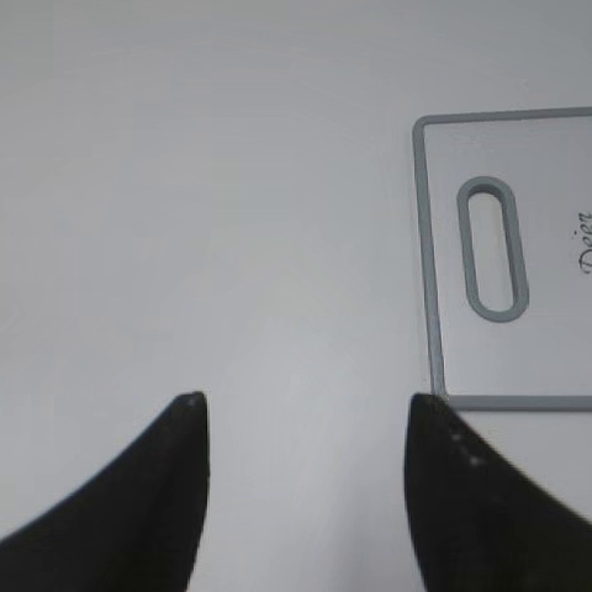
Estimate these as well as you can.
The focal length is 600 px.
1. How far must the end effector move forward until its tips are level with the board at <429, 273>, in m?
To be level with the board at <429, 273>, the gripper must still advance 0.295 metres.
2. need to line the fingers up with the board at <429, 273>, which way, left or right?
The board at <429, 273> is positioned to the gripper's right.
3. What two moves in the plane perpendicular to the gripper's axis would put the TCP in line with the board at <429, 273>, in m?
Aligning the claw with the board at <429, 273> in the gripper's frame takes 0.090 metres to the right and 0.072 metres down.
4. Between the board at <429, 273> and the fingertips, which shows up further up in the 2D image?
The board at <429, 273> is further up in the 2D image.
